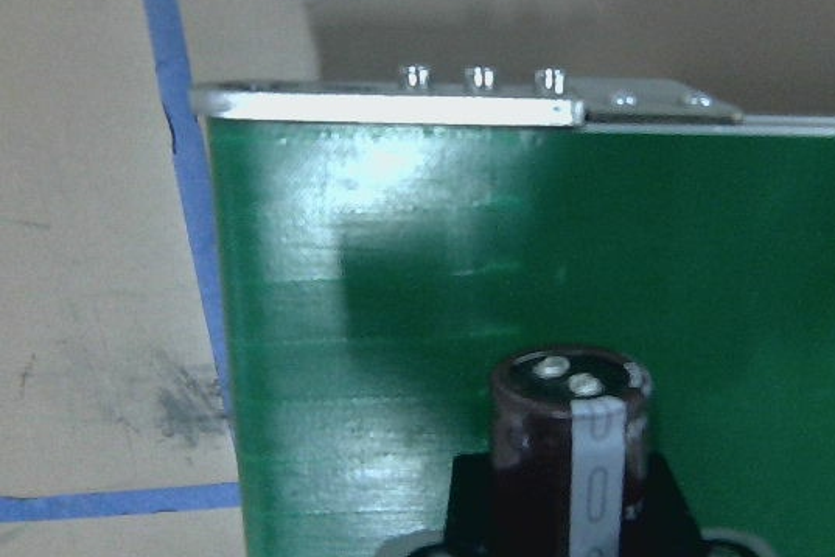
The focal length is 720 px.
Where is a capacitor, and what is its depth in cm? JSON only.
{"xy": [568, 433], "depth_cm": 12.6}
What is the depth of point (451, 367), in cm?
16.2
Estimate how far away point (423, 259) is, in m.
0.154
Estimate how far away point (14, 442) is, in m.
0.249
